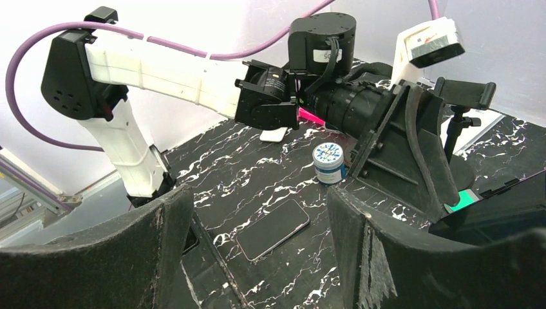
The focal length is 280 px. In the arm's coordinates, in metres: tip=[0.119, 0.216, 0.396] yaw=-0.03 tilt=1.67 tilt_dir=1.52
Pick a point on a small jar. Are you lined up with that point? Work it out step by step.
Small jar: pixel (328, 161)
Spot straight below the gripper: below the image
Error right in the image ≈ 0.048 m
Error up in the image ≈ 0.308 m
Image right, in the arm's axes = (cos(yaw), sin(yaw)) = (cos(-0.03), sin(-0.03)) = (1.000, -0.030)
Image up, in the arm's axes = (-sin(yaw), cos(yaw)) = (0.030, 1.000)
Move = error right × image right + error up × image up = 0.048 × (1.000, -0.030) + 0.308 × (0.030, 1.000) = (0.057, 0.307) m
Target = tip + move = (0.119, 0.216) + (0.057, 0.307) = (0.176, 0.523) m
Distance to move = √(0.057² + 0.307²) = 0.312 m
Lined up (within 0.02 m)? 0.312 ≥ 0.02, so no
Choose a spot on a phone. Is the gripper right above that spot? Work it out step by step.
Phone: pixel (272, 230)
Spot straight below the gripper: below the image
Error right in the image ≈ -0.089 m
Error up in the image ≈ 0.208 m
Image right, in the arm's axes = (cos(yaw), sin(yaw)) = (cos(-0.03), sin(-0.03)) = (1.000, -0.030)
Image up, in the arm's axes = (-sin(yaw), cos(yaw)) = (0.030, 1.000)
Move = error right × image right + error up × image up = -0.089 × (1.000, -0.030) + 0.208 × (0.030, 1.000) = (-0.083, 0.211) m
Target = tip + move = (0.119, 0.216) + (-0.083, 0.211) = (0.036, 0.427) m
Distance to move = √((-0.083)² + 0.211²) = 0.227 m
Lined up (within 0.02 m)? 0.227 ≥ 0.02, so no
